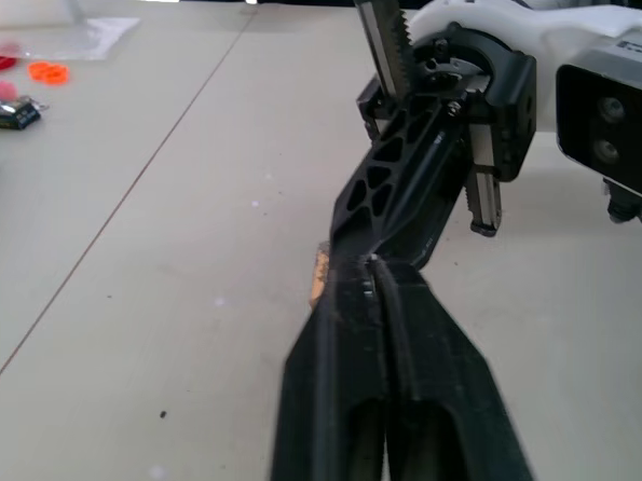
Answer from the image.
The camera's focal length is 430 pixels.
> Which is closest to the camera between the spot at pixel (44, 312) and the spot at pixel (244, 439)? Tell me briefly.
Going with the spot at pixel (244, 439).
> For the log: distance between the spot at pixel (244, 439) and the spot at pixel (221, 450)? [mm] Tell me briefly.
~10 mm
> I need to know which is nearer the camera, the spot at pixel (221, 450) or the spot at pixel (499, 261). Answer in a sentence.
The spot at pixel (221, 450) is in front.
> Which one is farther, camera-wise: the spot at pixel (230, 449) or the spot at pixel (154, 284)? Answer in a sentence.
The spot at pixel (154, 284) is the farther one.
